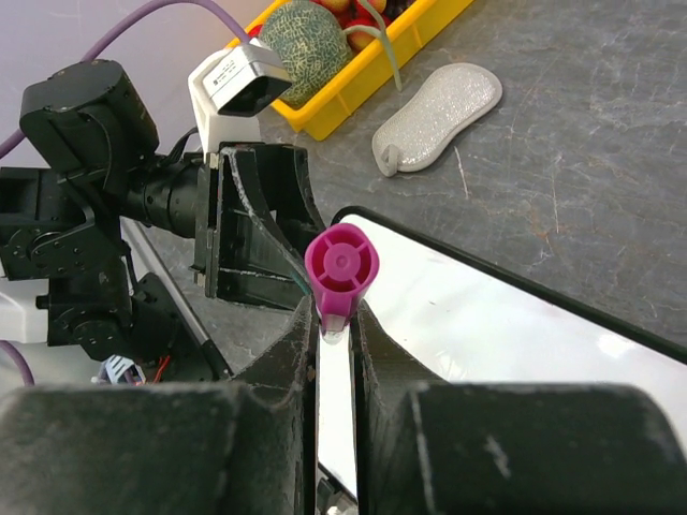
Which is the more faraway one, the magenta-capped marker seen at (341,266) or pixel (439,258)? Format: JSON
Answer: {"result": "pixel (439,258)"}
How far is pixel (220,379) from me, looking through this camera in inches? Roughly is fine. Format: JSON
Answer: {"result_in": 17}
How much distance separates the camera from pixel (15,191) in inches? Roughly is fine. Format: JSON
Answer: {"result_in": 12}
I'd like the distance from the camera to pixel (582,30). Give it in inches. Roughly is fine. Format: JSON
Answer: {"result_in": 17}
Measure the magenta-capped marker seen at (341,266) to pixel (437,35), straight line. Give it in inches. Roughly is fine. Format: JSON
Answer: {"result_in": 22}
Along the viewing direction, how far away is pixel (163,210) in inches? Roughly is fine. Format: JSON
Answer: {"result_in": 12}
